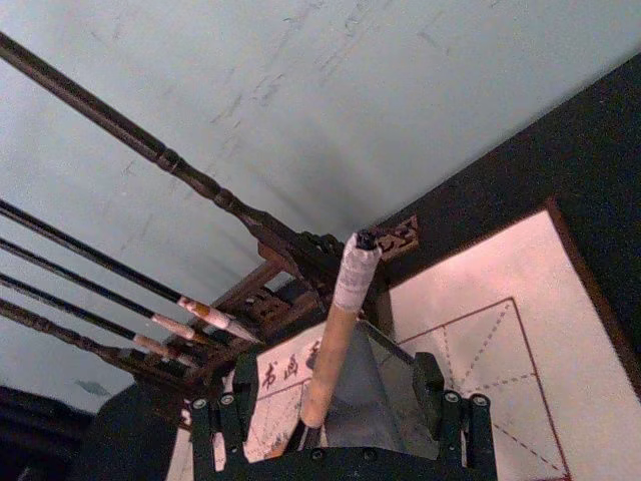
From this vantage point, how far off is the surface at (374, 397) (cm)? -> 20.7 cm
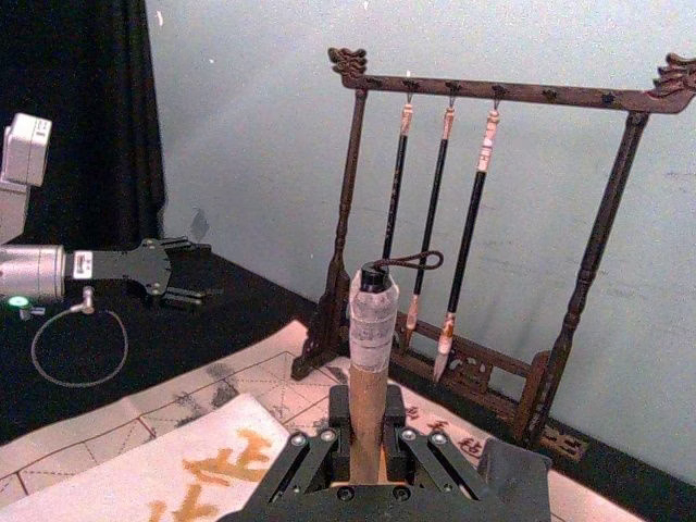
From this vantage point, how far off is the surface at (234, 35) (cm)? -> 73.7 cm
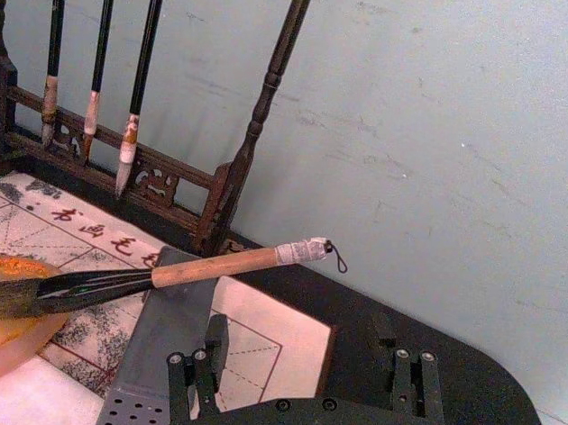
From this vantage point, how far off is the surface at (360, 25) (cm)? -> 34.6 cm
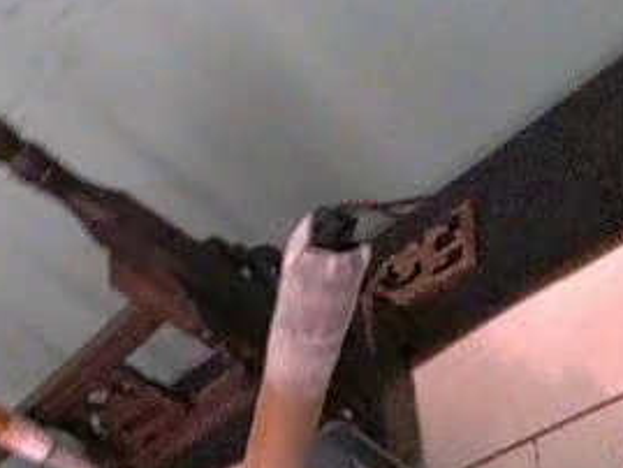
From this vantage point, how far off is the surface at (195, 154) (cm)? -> 40.3 cm
